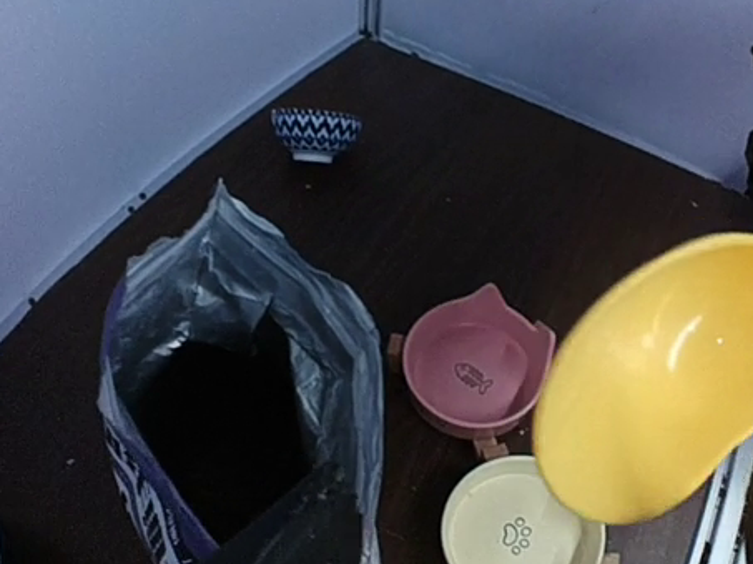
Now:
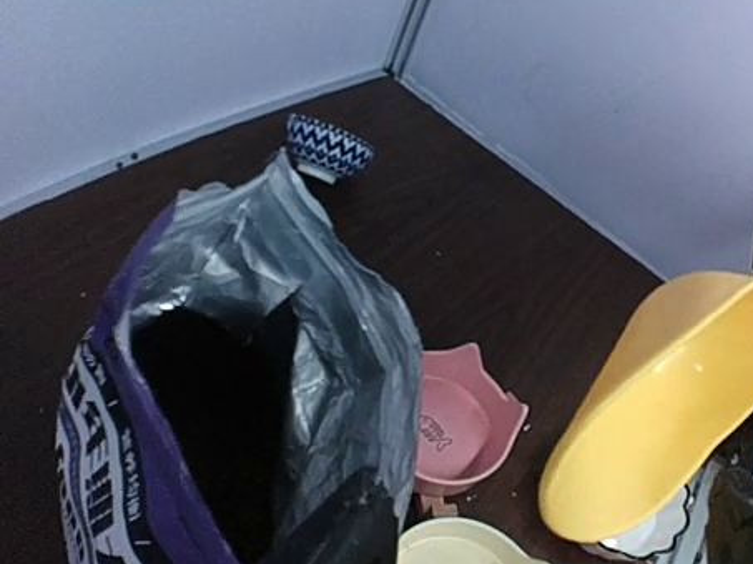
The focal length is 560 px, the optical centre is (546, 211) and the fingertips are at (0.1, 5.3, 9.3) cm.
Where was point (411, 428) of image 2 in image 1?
[376, 409]
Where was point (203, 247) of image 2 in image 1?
[188, 283]
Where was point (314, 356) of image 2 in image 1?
[306, 355]
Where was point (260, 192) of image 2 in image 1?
[215, 223]
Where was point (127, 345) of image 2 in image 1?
[115, 409]
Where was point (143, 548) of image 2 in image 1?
out of view
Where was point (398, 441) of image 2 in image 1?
[367, 424]
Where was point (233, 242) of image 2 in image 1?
[209, 272]
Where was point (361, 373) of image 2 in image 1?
[341, 363]
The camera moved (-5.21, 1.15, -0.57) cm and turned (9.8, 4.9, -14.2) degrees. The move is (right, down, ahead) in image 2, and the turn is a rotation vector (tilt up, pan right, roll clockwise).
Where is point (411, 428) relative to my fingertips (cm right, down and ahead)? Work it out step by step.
Match in image 1: (376, 409)
Lens distortion: significant, but it mostly cancels in the depth
Without the rotation = (376, 409) rotated by (-9.8, -4.9, 14.2) degrees = (246, 472)
Shift in x = 246 − 411 = -165 px
Pixels from centre = 246 − 546 = -300 px
Depth = (focal length × move right − pixels from centre × move ahead) ÷ shift = (560 × (-5.21) − (-300) × (-0.57)) ÷ (-165) = (-2917.6 − 171) ÷ (-165) = -3088.6 ÷ (-165) = 18.7 cm
Right of the camera ≈ -4.8 cm
Down from the camera ≈ 7.8 cm
From the fingertips = (right, down, depth) − fingertips = (-4.8, 7.8, 18.7) − (0.1, 5.3, 9.3) = (-4.9, 2.5, 9.4) cm
Between the fingers? no
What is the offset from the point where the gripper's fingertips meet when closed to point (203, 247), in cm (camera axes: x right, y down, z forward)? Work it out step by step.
Match in image 1: (188, 283)
Lens distortion: too large to triangulate
Estimated depth ≈ 22.9 cm
Right of the camera ≈ -16.1 cm
Down from the camera ≈ 1.7 cm
From the fingertips = (right, down, depth) − fingertips = (-16.1, 1.7, 22.9) − (0.1, 5.3, 9.3) = (-16.2, -3.6, 13.6) cm
Between the fingers? no
